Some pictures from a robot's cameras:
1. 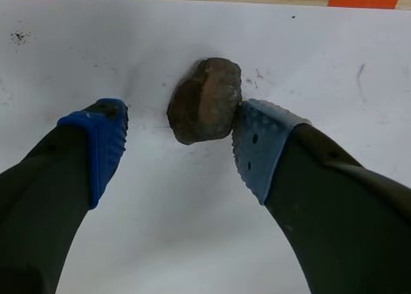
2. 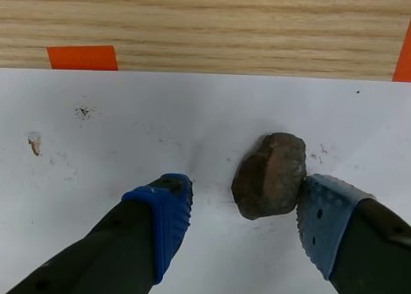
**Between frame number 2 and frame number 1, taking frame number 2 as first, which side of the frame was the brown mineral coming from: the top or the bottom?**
the bottom

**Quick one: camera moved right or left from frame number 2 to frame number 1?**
right

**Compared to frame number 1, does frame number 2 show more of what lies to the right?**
no

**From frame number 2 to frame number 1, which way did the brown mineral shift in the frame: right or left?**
left

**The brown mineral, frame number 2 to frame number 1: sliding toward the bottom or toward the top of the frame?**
toward the top

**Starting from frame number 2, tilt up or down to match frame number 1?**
down

